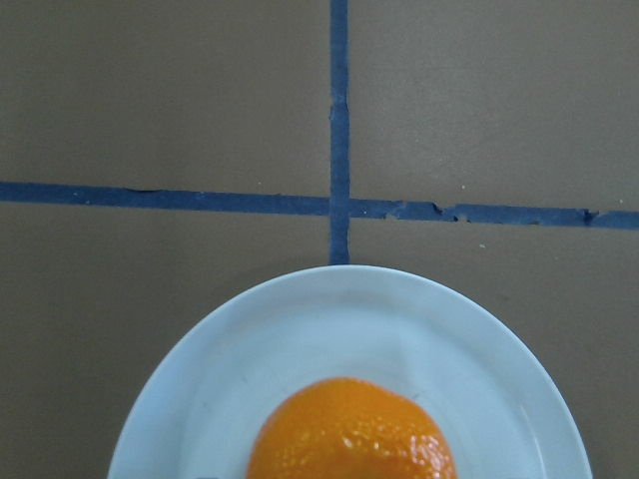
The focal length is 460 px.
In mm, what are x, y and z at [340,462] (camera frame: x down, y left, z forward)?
(78, -7, 160)

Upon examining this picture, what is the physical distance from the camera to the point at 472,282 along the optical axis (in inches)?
8.72

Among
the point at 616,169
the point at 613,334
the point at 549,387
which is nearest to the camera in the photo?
the point at 549,387

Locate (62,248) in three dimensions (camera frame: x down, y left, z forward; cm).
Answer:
(0.5, 12.0, 21.5)

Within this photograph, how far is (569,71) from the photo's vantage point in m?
0.256

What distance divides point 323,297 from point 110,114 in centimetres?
14.3

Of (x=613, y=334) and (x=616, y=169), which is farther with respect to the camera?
(x=616, y=169)

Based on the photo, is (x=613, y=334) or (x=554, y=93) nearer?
(x=613, y=334)

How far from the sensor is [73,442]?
0.644ft

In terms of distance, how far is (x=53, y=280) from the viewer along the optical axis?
8.32 inches

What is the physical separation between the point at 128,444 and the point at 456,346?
0.142 meters

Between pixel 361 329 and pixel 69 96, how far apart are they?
0.188m

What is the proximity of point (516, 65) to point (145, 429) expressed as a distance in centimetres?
25.8

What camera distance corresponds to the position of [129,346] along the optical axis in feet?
0.676

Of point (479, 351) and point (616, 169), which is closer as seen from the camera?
point (479, 351)

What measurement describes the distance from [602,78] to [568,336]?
146 mm

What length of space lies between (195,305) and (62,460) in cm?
8.4

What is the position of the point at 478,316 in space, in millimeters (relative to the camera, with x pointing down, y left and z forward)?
(35, -69, 202)

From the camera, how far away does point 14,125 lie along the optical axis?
9.03 inches

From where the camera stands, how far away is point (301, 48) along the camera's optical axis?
0.823 ft

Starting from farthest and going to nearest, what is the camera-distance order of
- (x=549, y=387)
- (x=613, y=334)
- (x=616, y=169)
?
(x=616, y=169) → (x=613, y=334) → (x=549, y=387)

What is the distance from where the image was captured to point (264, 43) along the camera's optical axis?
25.0 cm

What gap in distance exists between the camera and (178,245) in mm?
218
